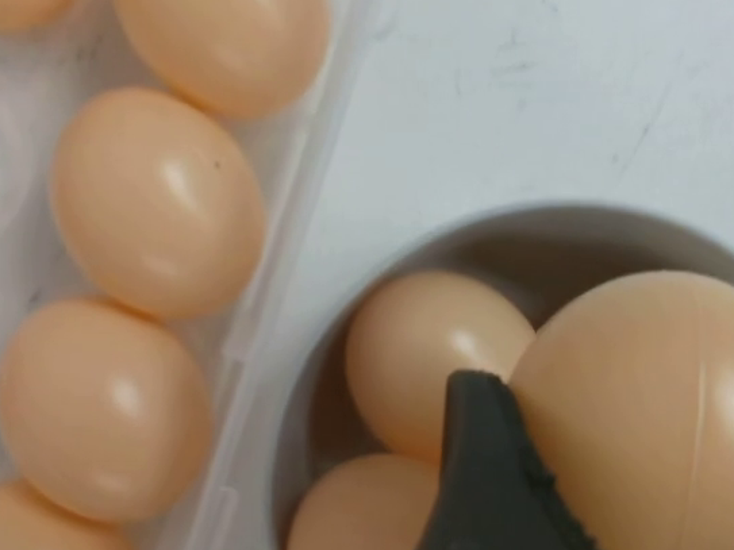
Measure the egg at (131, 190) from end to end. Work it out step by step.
Physical size: about 4.9 cm
Opposite edges: (58, 147), (257, 264)
Size in pixels = sqrt((257 - 58)^2 + (264 - 147)^2) = 231 px
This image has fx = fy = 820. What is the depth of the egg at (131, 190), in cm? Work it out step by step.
Depth = focal length * physical size / size in pixels = 820 * 4.9 / 231 = 17.4 cm
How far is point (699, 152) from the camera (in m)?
0.213
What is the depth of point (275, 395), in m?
0.219
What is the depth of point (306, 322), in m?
0.215
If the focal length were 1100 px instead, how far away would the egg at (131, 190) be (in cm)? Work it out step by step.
Depth = focal length * physical size / size in pixels = 1100 * 4.9 / 231 = 23.3 cm
